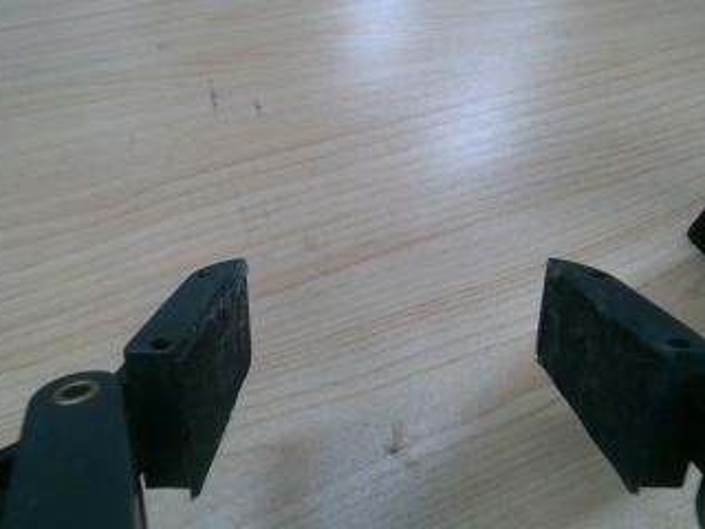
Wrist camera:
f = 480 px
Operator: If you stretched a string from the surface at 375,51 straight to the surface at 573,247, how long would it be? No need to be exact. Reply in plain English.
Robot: Around 170 millimeters.
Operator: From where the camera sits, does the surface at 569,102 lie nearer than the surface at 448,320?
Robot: No
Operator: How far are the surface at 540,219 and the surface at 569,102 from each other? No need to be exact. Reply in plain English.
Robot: Roughly 88 millimeters in a straight line.
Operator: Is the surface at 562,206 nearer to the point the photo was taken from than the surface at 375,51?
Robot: Yes
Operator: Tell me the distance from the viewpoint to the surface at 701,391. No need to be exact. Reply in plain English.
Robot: It's 68 millimeters away.
